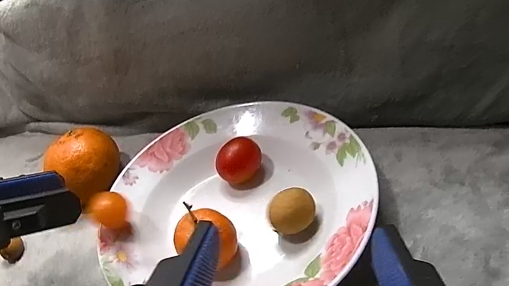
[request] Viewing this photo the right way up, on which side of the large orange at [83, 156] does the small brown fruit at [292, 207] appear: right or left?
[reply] Right.
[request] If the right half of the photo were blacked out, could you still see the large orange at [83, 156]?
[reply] Yes.
